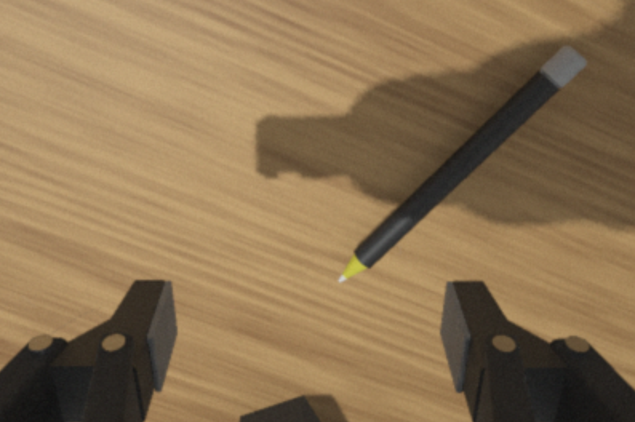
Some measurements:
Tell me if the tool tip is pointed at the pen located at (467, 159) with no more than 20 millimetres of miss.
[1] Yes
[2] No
2

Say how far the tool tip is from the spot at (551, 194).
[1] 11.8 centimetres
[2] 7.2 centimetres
1

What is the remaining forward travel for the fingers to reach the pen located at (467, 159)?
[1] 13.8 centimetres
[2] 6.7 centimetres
2

